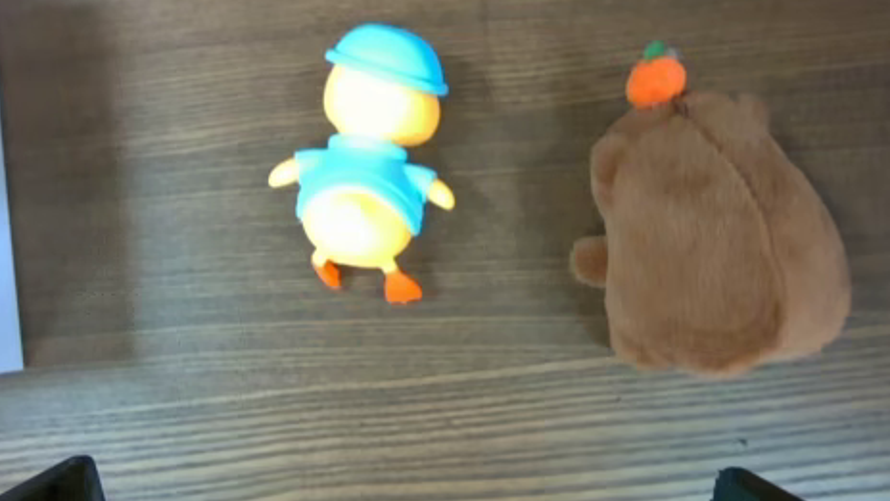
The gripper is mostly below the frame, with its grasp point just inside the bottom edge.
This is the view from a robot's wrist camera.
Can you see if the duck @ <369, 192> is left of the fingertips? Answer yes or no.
Yes
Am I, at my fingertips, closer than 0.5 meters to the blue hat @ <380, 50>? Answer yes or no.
Yes
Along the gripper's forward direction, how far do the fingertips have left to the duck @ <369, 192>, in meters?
0.164 meters
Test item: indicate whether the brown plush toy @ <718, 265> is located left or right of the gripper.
Right
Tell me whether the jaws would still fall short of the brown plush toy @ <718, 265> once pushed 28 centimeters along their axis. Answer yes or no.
No
